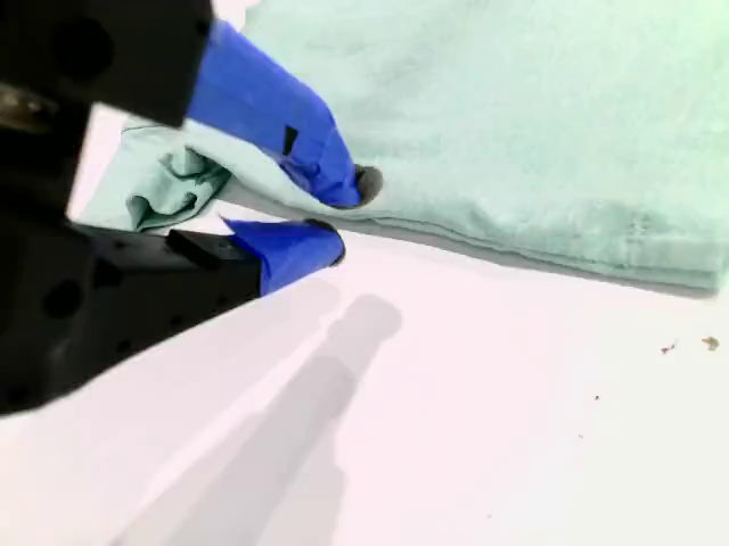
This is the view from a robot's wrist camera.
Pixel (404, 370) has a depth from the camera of 12.8 centimetres.
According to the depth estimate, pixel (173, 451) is 14.2 centimetres from the camera.
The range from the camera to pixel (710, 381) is 9.6 centimetres.
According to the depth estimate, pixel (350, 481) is 11.2 centimetres from the camera.
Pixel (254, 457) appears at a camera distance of 12.8 centimetres.
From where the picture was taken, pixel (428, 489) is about 10.4 centimetres away.
